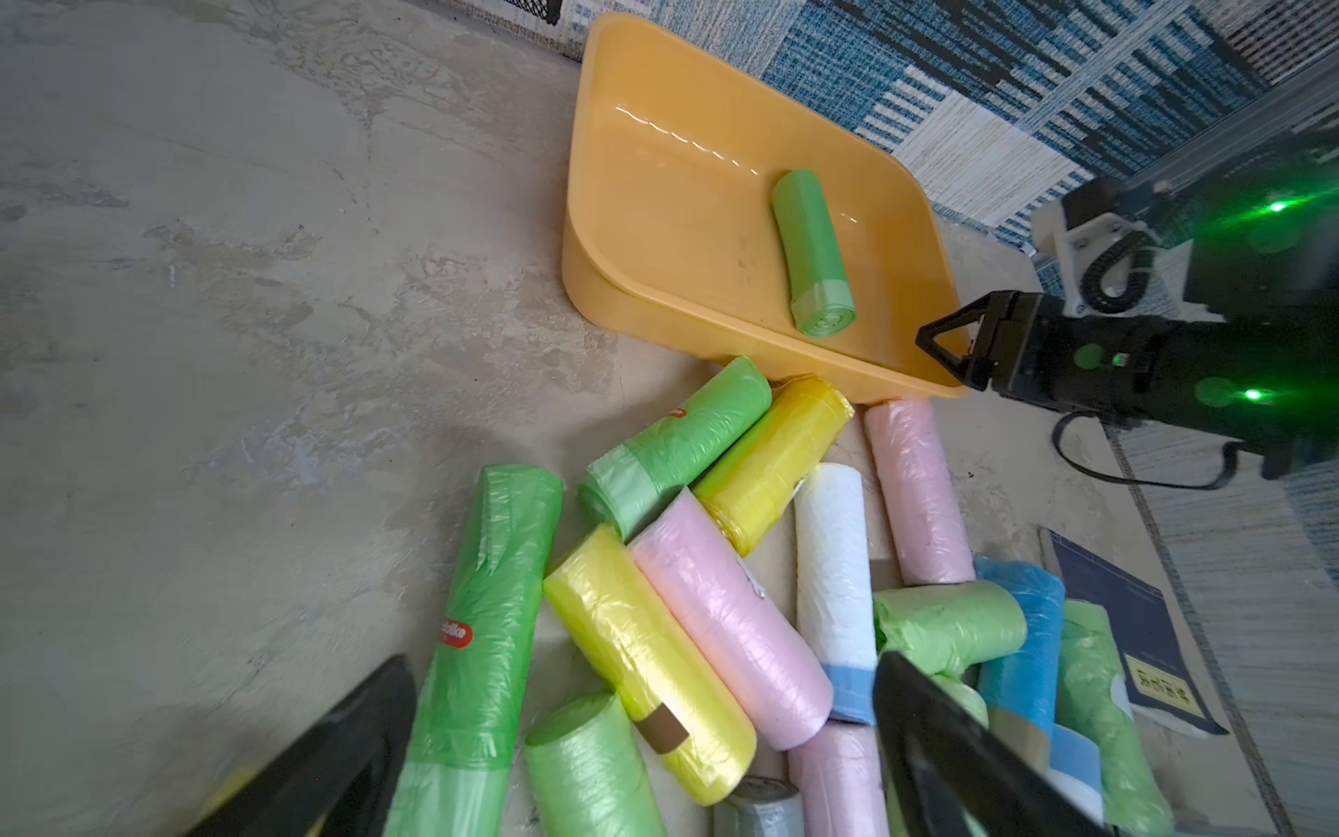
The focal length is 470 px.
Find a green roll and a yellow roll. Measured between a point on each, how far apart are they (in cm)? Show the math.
Green roll: pixel (674, 441), depth ≈ 26.9 cm
Yellow roll: pixel (775, 457), depth ≈ 29.0 cm
Gap in the image plane ≈ 6.5 cm
Depth gap = 29.0 − 26.9 = 2.1 cm
Total distance = √(gap in the image plane² + depth gap²) = √(6.5² + 2.1²) = 6.8 cm
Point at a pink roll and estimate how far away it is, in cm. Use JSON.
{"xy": [916, 492], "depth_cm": 35.2}
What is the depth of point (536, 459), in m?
0.271
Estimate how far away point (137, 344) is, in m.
0.211
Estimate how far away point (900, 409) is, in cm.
37.1
